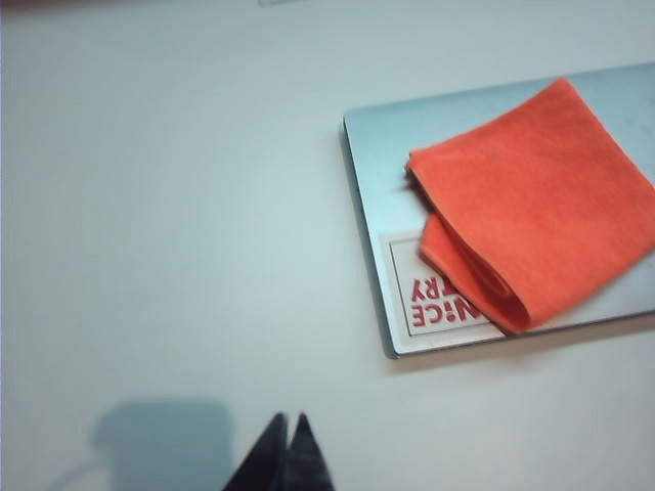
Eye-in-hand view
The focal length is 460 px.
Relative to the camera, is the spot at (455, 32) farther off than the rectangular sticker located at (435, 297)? Yes
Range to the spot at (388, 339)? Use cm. 35.9
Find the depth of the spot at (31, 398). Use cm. 34.8
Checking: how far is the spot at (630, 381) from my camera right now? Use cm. 33.8
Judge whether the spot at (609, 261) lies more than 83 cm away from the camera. No
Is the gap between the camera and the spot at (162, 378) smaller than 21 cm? No
